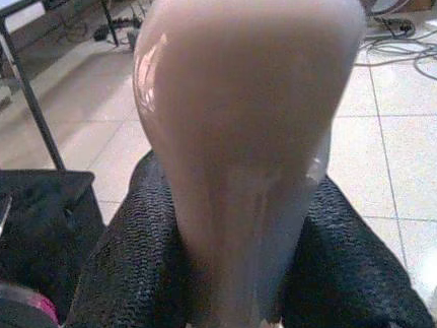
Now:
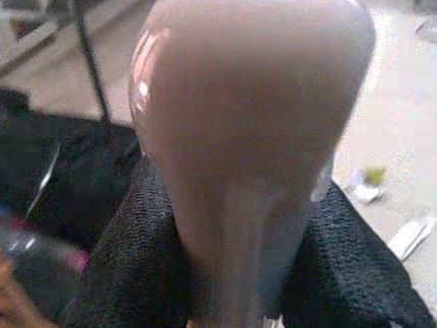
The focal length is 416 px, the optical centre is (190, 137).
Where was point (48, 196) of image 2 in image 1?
[4, 245]
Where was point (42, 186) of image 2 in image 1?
out of view
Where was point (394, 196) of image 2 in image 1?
hidden
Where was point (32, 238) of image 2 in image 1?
out of view
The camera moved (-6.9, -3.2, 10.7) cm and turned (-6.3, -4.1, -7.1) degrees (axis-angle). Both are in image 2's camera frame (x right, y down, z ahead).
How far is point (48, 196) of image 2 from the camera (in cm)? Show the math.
Same point in image 1: (4, 245)
Lens distortion: small
Corrected for the turn = (4, 245) rotated by (6.3, 4.1, 7.1) degrees = (33, 174)
Shift in y = 174 - 196 = -22 px
Pixels from centre = 174 - 137 = 37 px
Depth = (focal length * move down - pixels from centre * move ahead) / shift = (416 * (-3.2) - 37 * 10.7) / (-22) = (-1331.2 - 395.9) / (-22) = -1727.1 / (-22) = 78.5 cm
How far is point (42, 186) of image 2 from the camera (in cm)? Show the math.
Same point in image 1: out of view, so can't triangulate
Estimated depth: about 78.1 cm
